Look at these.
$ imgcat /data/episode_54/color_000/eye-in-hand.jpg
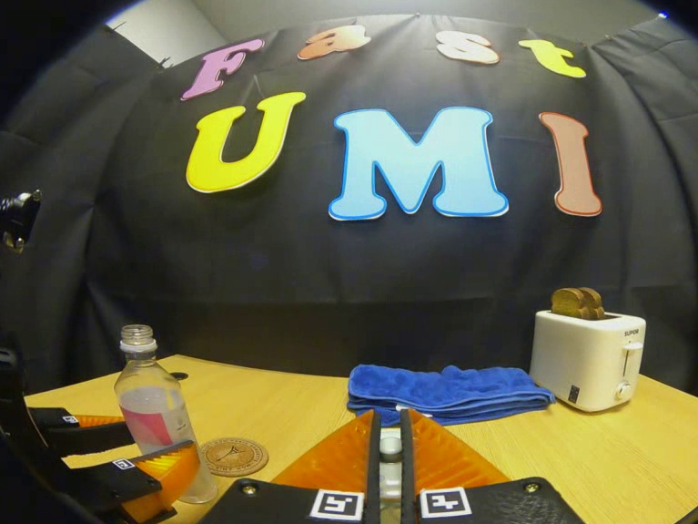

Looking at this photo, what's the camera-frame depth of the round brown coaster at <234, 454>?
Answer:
25.8 cm
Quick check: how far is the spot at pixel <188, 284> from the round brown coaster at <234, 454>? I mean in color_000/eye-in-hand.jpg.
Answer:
55.4 cm
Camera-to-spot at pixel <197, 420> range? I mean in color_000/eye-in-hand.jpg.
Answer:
35.1 cm
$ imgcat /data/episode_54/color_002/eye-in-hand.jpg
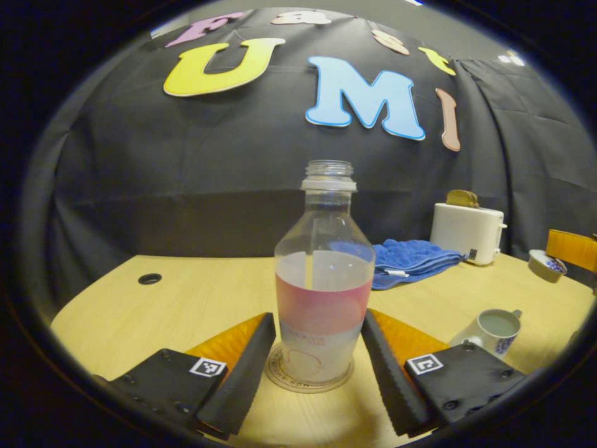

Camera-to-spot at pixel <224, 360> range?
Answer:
7.1 cm
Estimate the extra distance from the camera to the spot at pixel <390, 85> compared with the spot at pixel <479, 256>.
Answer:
6.7 cm
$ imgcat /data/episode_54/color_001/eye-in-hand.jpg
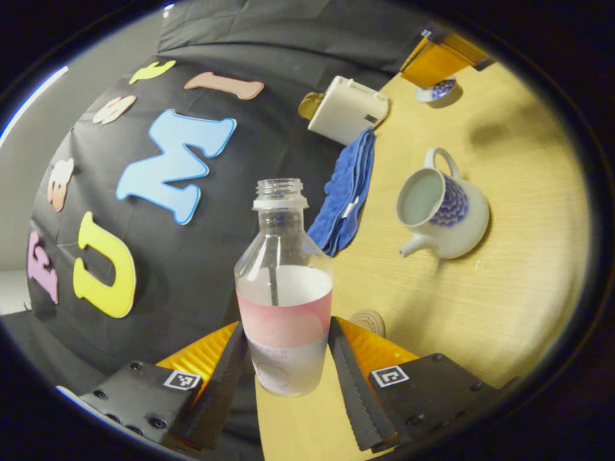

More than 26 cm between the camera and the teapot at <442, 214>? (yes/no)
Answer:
No
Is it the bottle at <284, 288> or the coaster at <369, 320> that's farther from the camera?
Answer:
The coaster
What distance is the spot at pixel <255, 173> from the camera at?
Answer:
51.2 cm
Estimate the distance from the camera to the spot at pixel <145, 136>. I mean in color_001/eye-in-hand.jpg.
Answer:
42.7 cm
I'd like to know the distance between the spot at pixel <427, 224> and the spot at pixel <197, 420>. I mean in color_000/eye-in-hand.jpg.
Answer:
60.0 cm
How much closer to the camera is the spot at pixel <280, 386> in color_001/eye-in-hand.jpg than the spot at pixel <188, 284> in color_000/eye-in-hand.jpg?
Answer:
58.8 cm
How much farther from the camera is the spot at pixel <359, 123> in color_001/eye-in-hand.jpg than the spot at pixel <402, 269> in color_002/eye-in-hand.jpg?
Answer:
10.9 cm
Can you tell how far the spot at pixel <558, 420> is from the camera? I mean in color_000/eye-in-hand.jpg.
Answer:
28.4 cm
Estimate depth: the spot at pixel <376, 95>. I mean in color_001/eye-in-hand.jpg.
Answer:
38.3 cm
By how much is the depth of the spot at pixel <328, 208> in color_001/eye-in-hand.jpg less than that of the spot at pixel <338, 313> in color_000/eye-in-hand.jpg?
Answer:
10.4 cm
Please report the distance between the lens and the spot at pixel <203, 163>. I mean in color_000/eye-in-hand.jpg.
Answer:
71.5 cm
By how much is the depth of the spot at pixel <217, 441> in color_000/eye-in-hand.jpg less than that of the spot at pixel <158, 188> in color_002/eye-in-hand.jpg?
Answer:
10.2 cm
